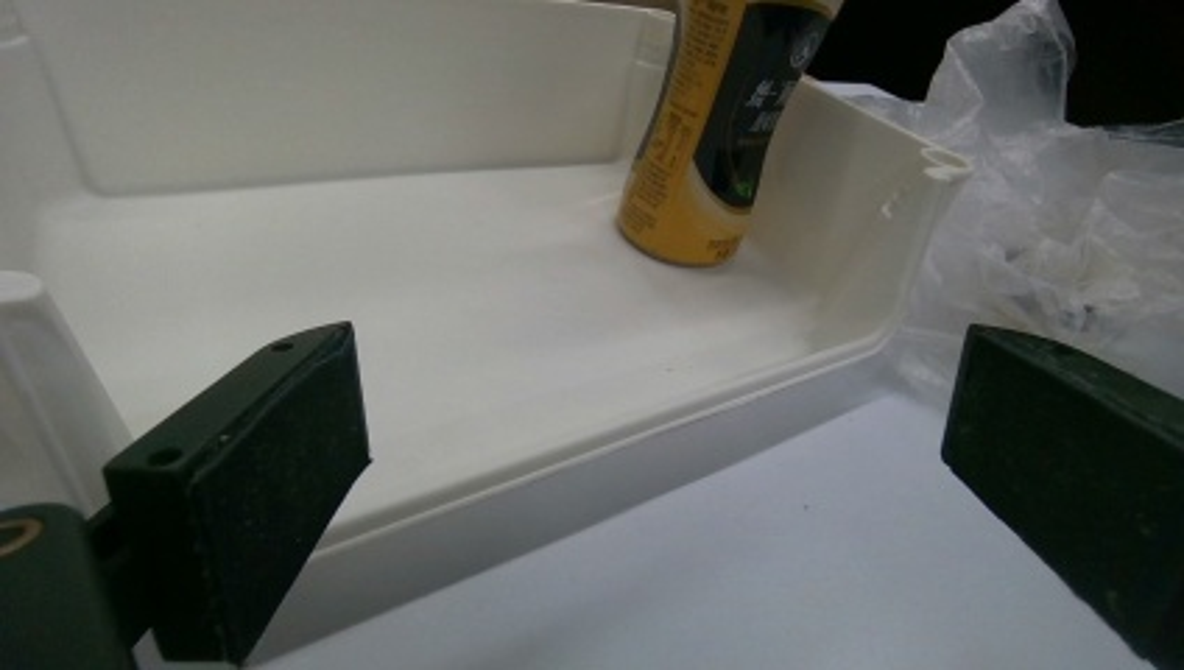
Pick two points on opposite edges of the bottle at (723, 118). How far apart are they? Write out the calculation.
Physical size ≈ 4.9 cm
Endpoints: (661, 93), (770, 138)
Size in the image = √((770 − 661)² + (138 − 93)²) = 118 px
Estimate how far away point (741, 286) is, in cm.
27.3
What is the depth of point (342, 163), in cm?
27.6
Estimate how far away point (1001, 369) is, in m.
0.081
